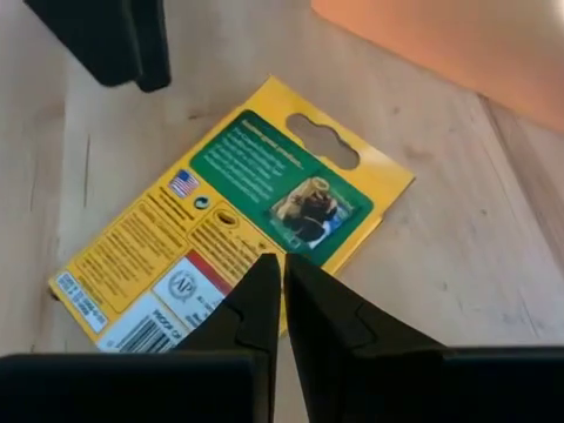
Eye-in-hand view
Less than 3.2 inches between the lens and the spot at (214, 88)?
no
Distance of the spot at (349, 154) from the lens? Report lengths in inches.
Depth: 5.9 inches.
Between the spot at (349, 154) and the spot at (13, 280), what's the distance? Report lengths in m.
Roughly 0.135 meters in a straight line.
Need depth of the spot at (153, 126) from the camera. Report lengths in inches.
It's about 6.3 inches away.
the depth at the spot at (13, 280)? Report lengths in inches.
Looks like 5.3 inches.
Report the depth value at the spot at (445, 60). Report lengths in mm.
The camera is 162 millimeters from the spot at (445, 60).
